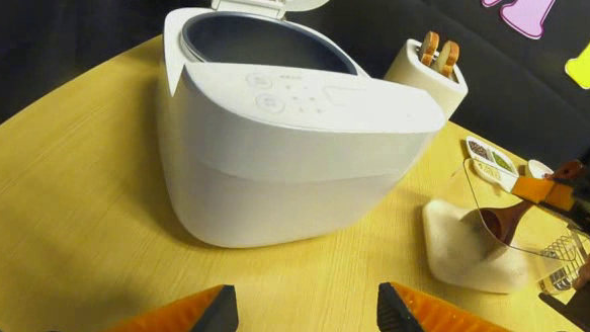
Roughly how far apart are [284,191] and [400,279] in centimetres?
22.4

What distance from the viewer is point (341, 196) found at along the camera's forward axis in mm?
268

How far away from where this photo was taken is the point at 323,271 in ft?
1.084

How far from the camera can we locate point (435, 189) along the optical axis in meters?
0.516

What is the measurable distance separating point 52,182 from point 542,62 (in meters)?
1.043

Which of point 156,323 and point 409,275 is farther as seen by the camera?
point 409,275

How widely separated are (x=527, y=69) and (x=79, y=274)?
3.274 ft

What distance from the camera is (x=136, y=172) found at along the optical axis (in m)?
0.336

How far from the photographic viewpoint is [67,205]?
0.882ft

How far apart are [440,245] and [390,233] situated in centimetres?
7.0

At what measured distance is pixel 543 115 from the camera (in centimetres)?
72.6

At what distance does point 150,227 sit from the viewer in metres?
0.296

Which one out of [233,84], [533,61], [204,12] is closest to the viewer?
[233,84]

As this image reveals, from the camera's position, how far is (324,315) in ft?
0.949

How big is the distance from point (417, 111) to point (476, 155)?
498 millimetres

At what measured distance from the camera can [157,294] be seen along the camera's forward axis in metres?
0.249

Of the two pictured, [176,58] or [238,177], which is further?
[176,58]

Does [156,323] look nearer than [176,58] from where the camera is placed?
Yes

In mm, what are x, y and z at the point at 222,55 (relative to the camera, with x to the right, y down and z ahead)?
(-97, -163, 393)

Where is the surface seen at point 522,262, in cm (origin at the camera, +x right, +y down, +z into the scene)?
(28.5, 14.5, 31.9)

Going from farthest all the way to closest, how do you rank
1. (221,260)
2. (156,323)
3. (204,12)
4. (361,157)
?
(204,12) > (221,260) > (361,157) > (156,323)

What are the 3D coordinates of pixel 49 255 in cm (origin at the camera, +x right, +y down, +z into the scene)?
(-22.7, 9.8, 22.4)

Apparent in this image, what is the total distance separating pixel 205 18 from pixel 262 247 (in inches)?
11.72
